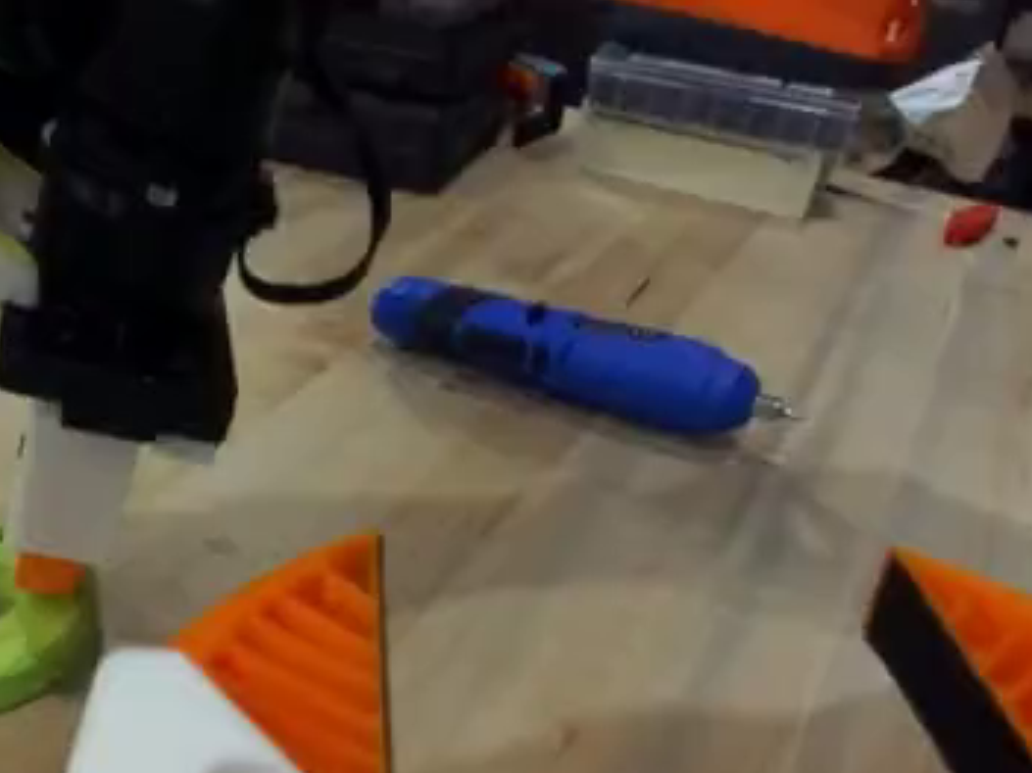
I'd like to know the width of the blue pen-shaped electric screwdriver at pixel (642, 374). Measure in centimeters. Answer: I'd say 4.3 centimeters.
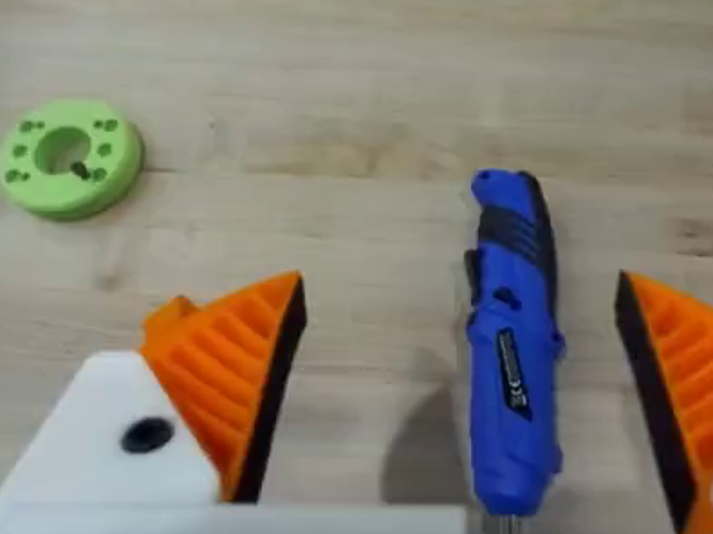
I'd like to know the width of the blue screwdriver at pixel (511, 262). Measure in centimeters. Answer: I'd say 4.6 centimeters.
